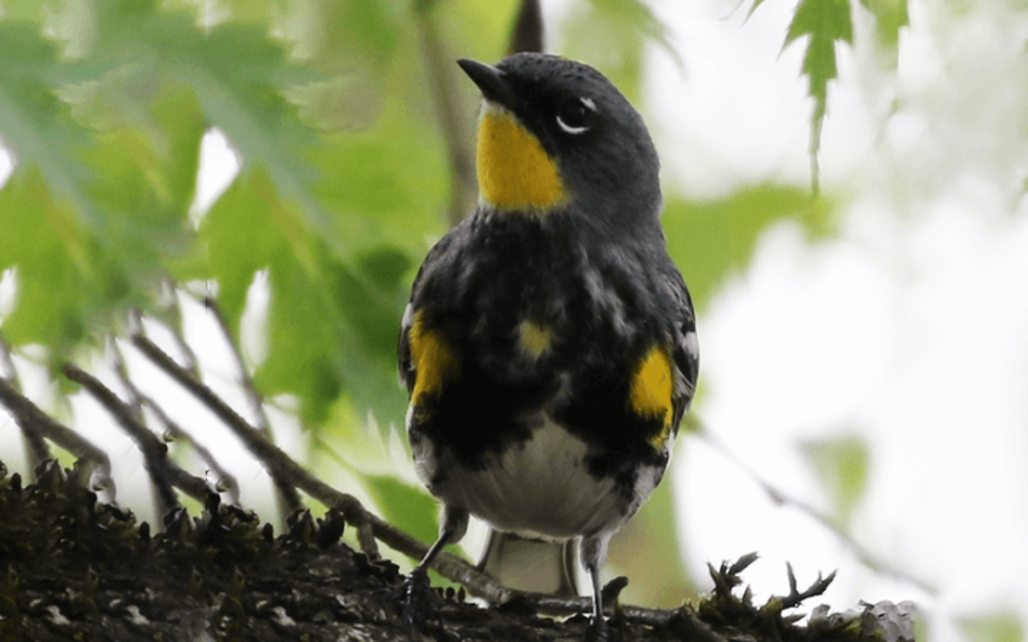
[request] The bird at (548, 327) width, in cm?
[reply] I'd say 5.7 centimeters.
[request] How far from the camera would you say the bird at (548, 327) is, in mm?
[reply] Close to 302 millimeters.
